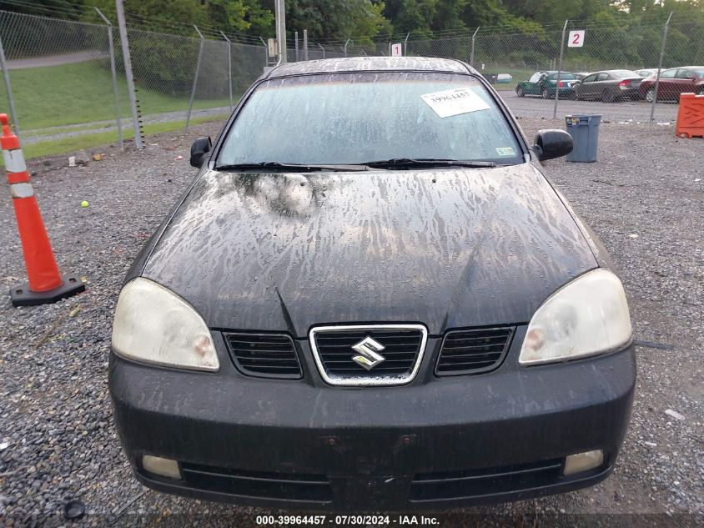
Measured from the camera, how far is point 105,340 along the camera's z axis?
3288 mm

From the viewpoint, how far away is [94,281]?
425cm

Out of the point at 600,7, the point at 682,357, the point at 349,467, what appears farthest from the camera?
the point at 600,7

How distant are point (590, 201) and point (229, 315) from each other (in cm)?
593

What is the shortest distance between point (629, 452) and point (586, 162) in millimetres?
7771

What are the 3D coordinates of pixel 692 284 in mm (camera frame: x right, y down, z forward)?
(2471, 152, 3963)

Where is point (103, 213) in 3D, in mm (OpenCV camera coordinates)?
(-2911, -586, 6404)

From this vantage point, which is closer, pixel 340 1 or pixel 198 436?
pixel 198 436

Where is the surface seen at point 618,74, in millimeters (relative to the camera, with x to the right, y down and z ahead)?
(10407, -7392, 21337)

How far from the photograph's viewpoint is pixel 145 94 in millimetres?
14223

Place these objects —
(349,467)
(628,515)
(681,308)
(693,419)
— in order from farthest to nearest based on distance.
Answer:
(681,308)
(693,419)
(628,515)
(349,467)

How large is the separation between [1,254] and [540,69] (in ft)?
95.7

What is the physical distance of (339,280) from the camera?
1721 millimetres

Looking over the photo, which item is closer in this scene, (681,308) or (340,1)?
(681,308)

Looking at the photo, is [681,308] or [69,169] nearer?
[681,308]

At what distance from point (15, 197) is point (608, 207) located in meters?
5.82

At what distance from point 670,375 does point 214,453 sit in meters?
2.42

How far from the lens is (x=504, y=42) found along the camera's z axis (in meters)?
24.0

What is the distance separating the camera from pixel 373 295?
166cm

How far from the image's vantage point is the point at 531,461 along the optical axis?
157 cm

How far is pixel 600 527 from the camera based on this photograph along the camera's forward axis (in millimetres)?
1916

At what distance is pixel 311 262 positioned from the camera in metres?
1.82

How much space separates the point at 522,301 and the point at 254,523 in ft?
4.11
